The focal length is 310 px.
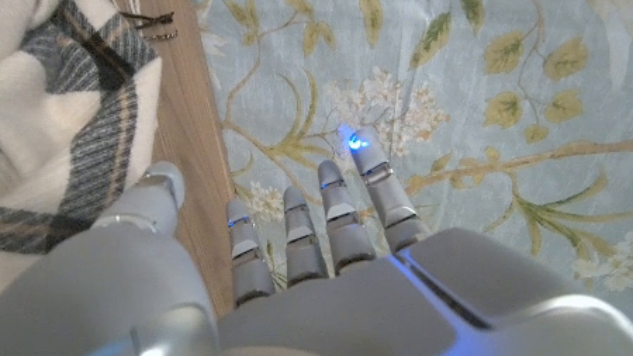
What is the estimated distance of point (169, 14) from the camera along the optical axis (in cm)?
34.0

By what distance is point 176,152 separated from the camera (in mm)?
373

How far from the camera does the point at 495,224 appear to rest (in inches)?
15.43

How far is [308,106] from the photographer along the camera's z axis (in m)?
0.40

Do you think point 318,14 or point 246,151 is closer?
point 318,14

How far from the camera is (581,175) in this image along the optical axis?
1.117 feet

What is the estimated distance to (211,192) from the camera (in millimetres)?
445

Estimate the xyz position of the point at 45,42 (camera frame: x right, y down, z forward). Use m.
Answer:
(-0.168, -0.077, 0.179)

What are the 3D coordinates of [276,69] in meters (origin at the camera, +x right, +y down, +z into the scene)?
(-0.052, -0.121, 0.391)

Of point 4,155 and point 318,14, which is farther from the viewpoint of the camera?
point 318,14

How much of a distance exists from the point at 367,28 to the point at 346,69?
0.04 metres

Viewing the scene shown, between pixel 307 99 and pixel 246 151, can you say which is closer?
pixel 307 99

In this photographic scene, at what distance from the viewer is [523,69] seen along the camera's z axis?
12.41 inches

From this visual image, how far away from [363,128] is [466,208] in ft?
0.49

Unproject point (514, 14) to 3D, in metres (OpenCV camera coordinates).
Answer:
(0.163, -0.125, 0.300)

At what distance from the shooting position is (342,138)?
0.40 metres

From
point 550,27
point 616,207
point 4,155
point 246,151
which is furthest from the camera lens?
point 246,151

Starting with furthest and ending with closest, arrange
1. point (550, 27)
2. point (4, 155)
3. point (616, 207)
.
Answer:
point (616, 207) > point (550, 27) > point (4, 155)

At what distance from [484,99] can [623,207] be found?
162 millimetres

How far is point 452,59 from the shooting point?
12.94 inches

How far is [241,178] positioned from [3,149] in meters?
0.35

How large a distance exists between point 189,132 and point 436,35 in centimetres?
29.2

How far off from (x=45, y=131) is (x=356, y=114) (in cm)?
29.9
